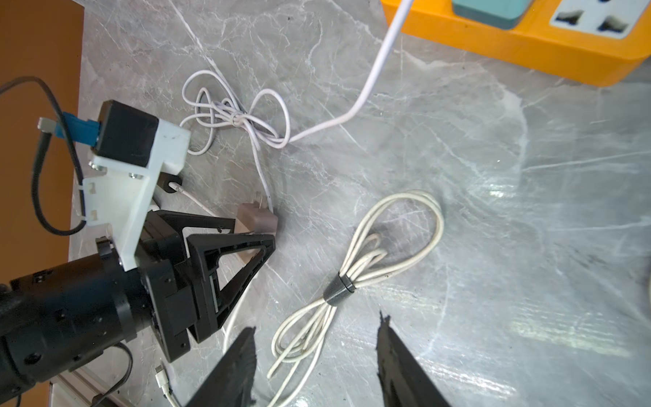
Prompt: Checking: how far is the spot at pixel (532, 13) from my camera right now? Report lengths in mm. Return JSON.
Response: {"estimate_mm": 144}

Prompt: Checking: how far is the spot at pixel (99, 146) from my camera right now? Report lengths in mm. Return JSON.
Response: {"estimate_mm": 130}

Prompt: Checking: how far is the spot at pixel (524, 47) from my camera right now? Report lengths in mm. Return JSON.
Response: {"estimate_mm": 155}

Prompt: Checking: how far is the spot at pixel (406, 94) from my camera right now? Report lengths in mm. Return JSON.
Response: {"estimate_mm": 204}

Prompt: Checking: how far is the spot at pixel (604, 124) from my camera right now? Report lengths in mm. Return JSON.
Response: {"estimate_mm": 153}

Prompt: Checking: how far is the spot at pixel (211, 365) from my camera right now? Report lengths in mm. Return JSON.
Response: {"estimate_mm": 295}

